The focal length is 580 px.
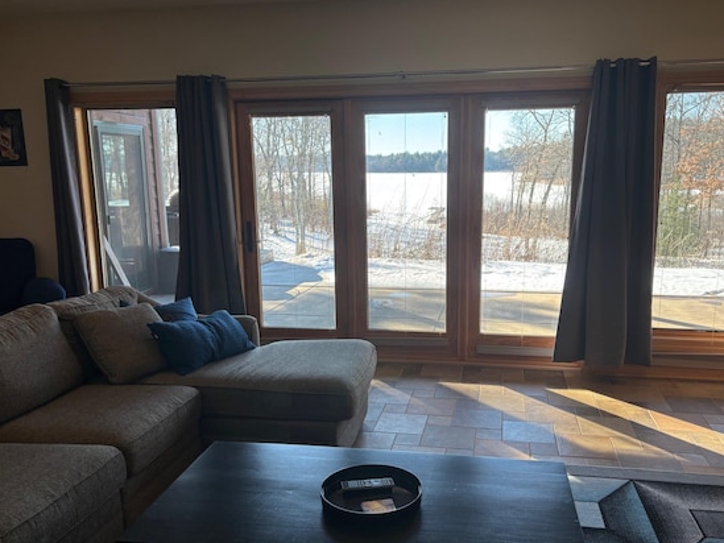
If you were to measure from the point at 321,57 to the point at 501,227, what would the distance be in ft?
5.82

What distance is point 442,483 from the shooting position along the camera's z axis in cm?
179

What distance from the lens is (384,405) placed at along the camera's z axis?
3.59 metres

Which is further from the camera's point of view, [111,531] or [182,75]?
[182,75]

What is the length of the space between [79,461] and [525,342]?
3157 mm

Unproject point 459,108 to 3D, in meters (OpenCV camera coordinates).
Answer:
(0.69, -1.15, 4.09)

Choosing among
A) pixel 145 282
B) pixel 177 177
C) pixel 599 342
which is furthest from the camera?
pixel 145 282

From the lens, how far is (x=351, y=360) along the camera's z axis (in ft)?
9.77

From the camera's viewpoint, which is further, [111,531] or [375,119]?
[375,119]

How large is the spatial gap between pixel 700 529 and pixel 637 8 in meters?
3.14

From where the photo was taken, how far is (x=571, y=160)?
13.1 ft

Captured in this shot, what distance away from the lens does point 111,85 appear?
14.5ft

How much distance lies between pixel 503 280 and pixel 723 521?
2.24 m

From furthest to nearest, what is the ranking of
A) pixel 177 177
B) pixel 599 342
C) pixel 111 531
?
pixel 177 177 > pixel 599 342 > pixel 111 531

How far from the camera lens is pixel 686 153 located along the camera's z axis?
12.5ft

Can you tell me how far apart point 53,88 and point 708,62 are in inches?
179

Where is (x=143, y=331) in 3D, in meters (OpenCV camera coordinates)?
(-1.08, 0.30, 2.89)

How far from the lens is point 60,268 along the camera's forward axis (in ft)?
15.0

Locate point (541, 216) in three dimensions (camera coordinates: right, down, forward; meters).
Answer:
(1.28, -0.39, 4.09)

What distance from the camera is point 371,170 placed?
170 inches

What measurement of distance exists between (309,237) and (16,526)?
306 cm

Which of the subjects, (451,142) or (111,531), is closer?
(111,531)

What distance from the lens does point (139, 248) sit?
5351 mm
